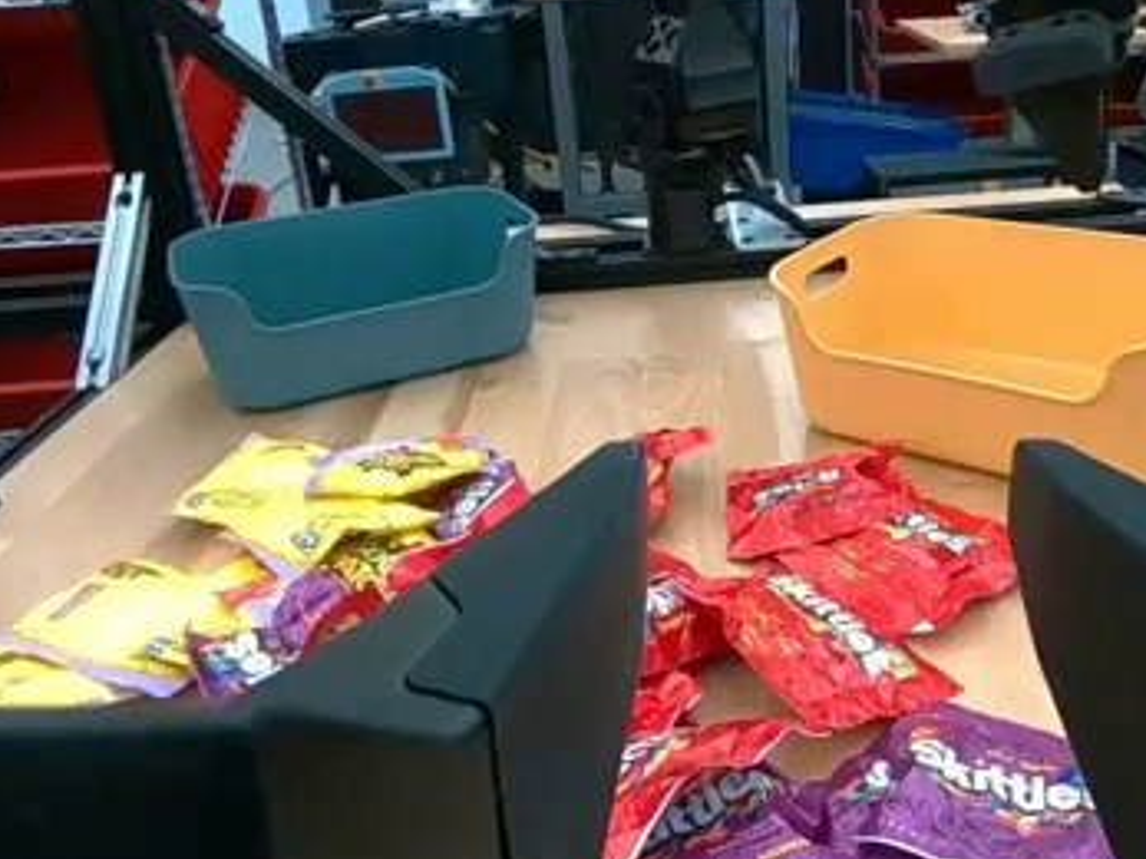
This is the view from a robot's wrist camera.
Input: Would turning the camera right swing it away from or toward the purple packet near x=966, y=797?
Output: toward
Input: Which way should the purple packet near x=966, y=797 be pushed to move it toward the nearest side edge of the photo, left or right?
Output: right
